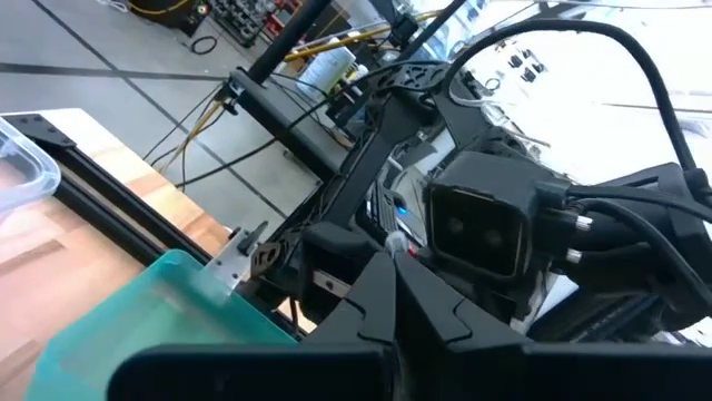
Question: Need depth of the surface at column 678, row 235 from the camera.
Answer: 0.17 meters

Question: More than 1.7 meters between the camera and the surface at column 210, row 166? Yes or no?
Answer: yes

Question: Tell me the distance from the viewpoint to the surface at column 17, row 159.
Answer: 0.26 meters

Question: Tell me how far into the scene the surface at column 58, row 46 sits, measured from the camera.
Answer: 2.29 meters

